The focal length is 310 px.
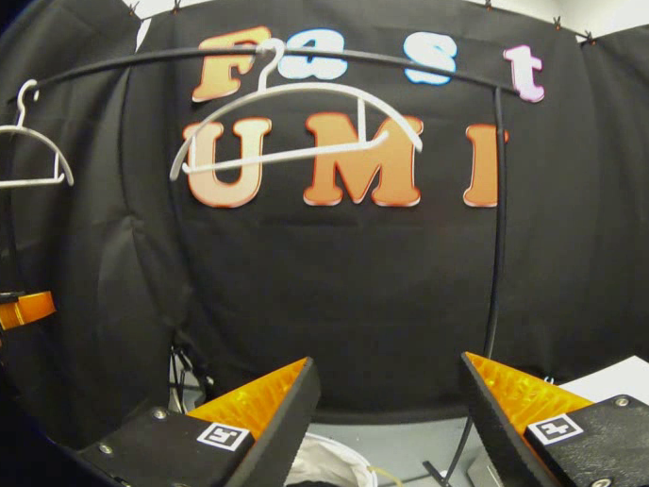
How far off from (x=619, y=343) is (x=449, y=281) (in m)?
1.167

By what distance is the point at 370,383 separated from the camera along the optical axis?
1102mm

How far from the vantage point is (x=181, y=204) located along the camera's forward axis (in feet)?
3.321

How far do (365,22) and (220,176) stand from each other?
825 mm

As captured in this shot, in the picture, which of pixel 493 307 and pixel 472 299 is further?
pixel 472 299

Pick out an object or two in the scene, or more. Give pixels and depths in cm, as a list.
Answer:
- rail [341, 55]: 36.0 cm

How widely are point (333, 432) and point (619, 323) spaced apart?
151.1 centimetres

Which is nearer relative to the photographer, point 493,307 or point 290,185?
point 493,307

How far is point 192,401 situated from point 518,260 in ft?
5.186

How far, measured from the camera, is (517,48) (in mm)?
754

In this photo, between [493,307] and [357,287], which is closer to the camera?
[493,307]

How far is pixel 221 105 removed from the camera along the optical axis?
0.919 meters

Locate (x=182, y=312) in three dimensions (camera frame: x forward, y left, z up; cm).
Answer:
(106.0, 56.4, -31.0)

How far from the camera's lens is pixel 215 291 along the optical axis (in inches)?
41.75

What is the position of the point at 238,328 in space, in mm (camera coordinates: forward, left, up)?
(1084, 340, -370)

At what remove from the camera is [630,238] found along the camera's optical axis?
0.751m

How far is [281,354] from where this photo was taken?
1.092 m

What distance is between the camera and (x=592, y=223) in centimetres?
85.5
